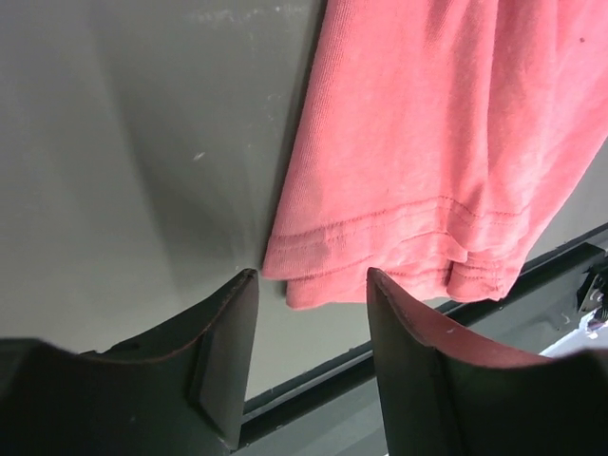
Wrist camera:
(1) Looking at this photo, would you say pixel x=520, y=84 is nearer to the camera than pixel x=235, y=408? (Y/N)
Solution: N
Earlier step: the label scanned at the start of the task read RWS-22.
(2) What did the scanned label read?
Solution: It read RWS-22.
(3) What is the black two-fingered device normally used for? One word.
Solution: Gripping
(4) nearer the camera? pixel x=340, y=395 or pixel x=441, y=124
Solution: pixel x=441, y=124
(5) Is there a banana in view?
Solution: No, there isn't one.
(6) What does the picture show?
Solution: A black gripper is positioned over the hemmed edge of a pink piece of fabric lying on a grey surface.
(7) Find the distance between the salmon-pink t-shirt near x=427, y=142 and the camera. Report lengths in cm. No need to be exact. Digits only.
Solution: 17
